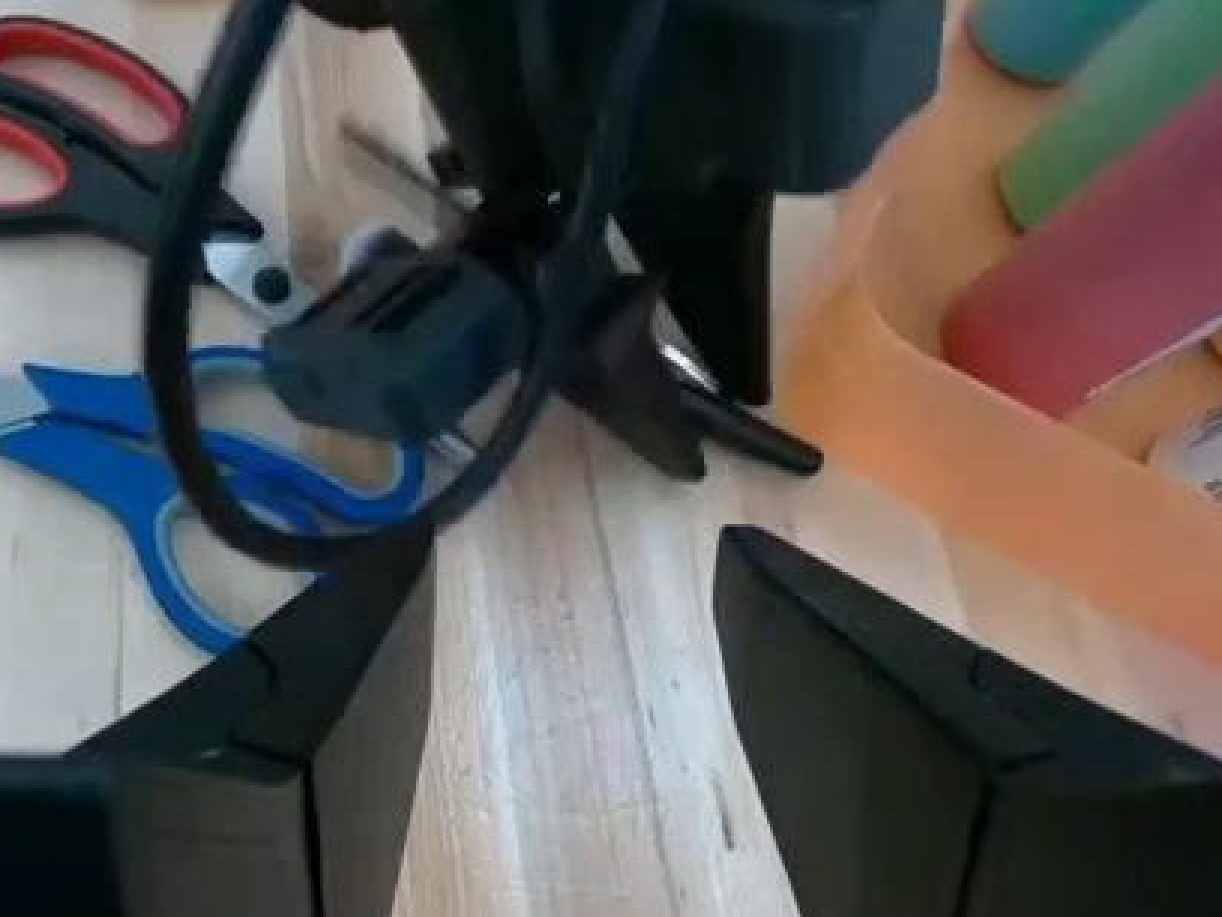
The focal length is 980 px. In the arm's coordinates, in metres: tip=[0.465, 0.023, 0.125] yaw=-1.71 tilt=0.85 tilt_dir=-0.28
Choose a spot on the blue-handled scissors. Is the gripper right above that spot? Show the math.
Blue-handled scissors: pixel (103, 439)
Going straight down, the gripper lands at: (445, 741)
Offset right in the image ≈ -0.087 m
Offset up in the image ≈ 0.067 m
Image right, in the arm's axes = (cos(yaw), sin(yaw)) = (cos(-1.71), sin(-1.71)) = (-0.139, -0.990)
Image up, in the arm's axes = (-sin(yaw), cos(yaw)) = (0.990, -0.139)
Move = offset right · image right + offset up · image up = -0.087 · (-0.139, -0.990) + 0.067 · (0.990, -0.139) = (0.078, 0.077) m
Goal = tip + move = (0.465, 0.023) + (0.078, 0.077) = (0.543, 0.100) m
Distance to move = √(0.078² + 0.077²) = 0.110 m
Lined up (within 0.02 m)? 0.110 ≥ 0.02, so no
